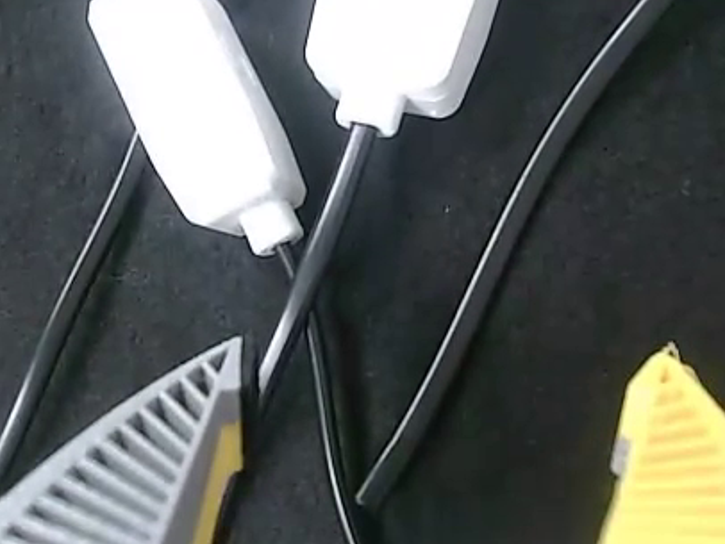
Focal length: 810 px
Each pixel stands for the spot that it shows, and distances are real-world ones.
- measured distance point x=383, y=43 to point x=27, y=68: 9.6 centimetres
- closer one (point x=131, y=386, point x=481, y=539): point x=481, y=539
- point x=383, y=43 z distance from camera: 14.6 centimetres
- point x=295, y=480 depth (from camera): 15.5 centimetres
- point x=549, y=393 distance from lens: 14.7 centimetres
- direct distance point x=481, y=539–point x=549, y=393: 2.8 centimetres
- lens-to-point x=27, y=68 distance: 19.0 centimetres
- point x=643, y=54 camera distance: 15.3 centimetres
